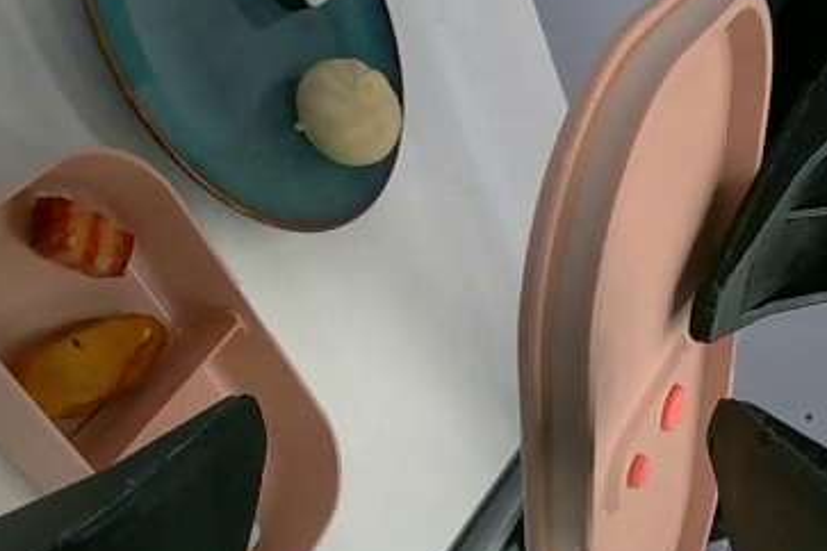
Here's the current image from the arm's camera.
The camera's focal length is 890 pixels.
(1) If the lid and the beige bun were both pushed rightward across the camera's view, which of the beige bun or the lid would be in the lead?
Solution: the lid
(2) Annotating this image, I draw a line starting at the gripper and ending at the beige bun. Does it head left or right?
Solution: left
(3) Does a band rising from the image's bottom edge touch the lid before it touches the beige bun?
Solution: yes
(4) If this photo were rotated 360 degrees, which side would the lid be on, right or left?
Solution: right
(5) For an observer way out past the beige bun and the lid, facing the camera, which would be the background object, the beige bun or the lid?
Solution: the lid
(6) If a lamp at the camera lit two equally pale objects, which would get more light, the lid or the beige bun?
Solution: the lid
